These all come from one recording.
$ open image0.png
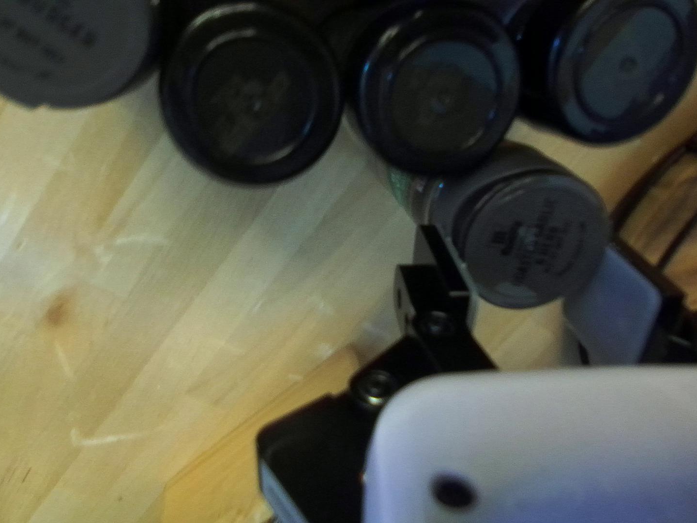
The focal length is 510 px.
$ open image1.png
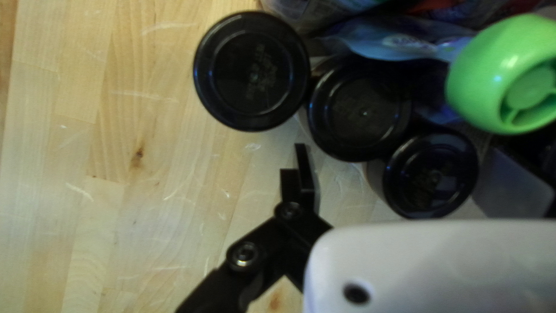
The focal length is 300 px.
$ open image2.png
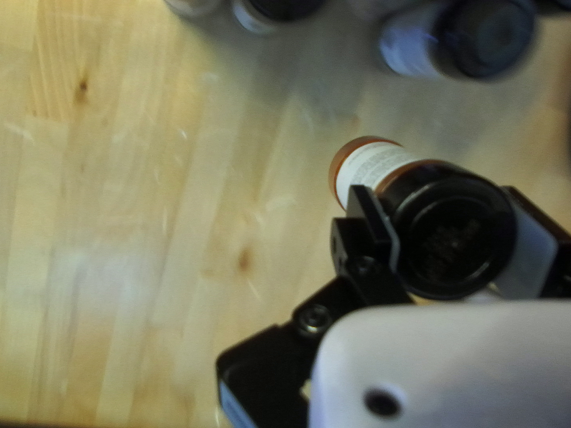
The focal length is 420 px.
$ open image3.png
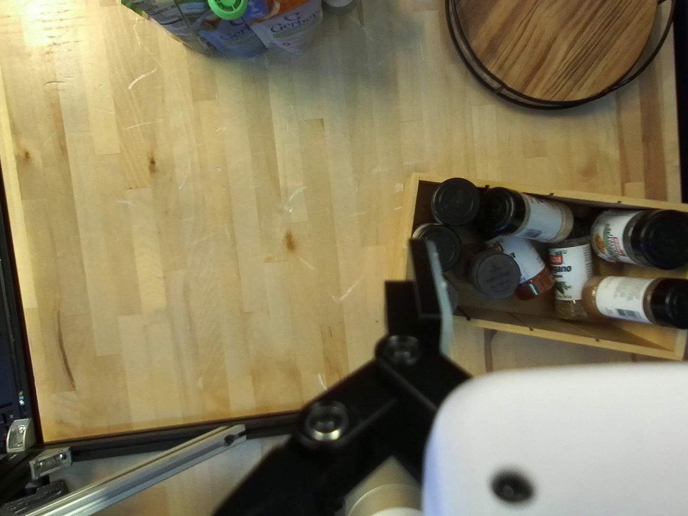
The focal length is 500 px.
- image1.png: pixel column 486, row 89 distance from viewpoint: 84 millimetres
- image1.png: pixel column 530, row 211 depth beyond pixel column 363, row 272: 45 millimetres
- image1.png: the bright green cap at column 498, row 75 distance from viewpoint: 81 millimetres
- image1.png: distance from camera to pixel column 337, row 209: 258 millimetres
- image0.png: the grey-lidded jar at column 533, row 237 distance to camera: 140 millimetres
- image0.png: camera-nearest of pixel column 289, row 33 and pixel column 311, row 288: Pixel column 289, row 33
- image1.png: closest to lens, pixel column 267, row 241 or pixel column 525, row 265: Pixel column 525, row 265
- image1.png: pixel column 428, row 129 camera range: 131 millimetres
